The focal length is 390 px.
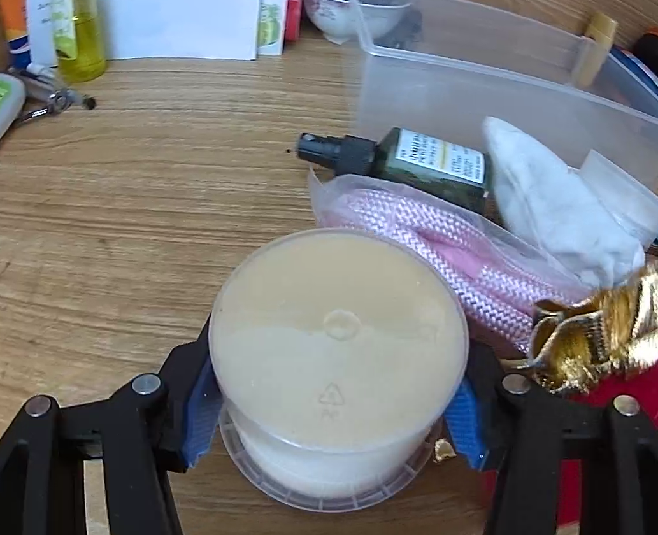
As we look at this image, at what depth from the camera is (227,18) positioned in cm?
25.2

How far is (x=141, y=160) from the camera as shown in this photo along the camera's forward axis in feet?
0.64

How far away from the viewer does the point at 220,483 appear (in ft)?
0.37

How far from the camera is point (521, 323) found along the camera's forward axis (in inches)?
5.21

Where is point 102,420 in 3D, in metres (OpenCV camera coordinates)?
(-0.044, 0.032, 0.064)

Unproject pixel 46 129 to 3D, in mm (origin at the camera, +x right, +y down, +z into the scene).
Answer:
(-190, -84, 200)

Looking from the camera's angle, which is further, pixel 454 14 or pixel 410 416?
pixel 454 14

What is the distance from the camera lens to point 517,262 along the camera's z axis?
14.1 cm

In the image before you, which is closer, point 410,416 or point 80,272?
point 410,416

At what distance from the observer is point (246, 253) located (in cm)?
17.0

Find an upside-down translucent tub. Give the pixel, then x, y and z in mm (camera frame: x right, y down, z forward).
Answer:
(333, 357), at (1, 19, 83)

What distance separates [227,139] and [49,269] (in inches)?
4.91

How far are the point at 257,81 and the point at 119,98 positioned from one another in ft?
0.34

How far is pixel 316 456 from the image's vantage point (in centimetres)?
7.6

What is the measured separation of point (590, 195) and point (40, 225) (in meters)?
0.26

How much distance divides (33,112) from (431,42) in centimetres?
32.7

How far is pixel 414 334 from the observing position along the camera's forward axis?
0.282 ft

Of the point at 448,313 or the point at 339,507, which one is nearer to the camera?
the point at 448,313
